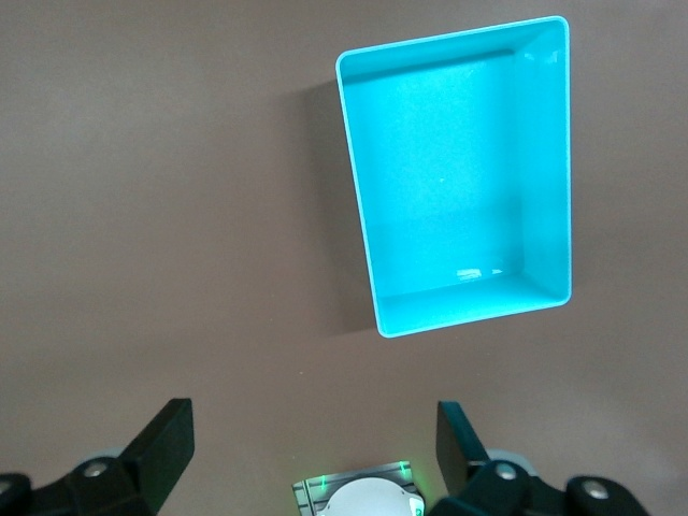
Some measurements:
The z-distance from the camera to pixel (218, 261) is 563 mm.
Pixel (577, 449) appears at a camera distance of 681 mm.
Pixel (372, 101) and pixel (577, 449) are 641 mm apart.
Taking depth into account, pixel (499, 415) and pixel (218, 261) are 489 mm apart.
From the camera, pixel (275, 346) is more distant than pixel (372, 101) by 79 mm.
